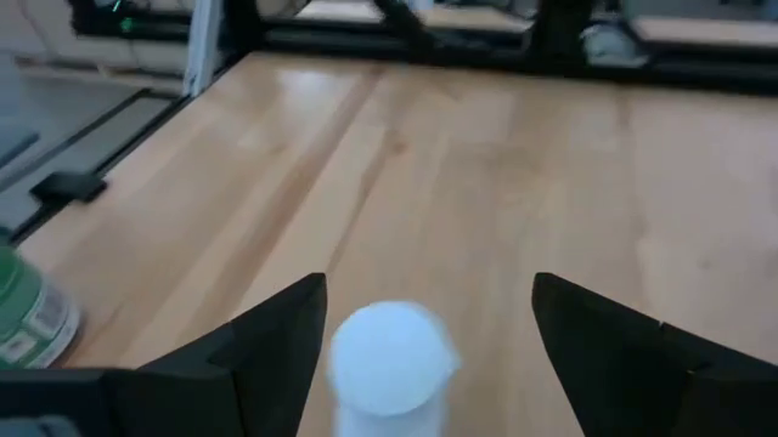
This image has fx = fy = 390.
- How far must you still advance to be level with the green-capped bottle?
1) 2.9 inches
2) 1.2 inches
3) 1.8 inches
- 1) 2.9 inches
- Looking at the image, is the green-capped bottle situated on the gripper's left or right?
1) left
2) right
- 1) left
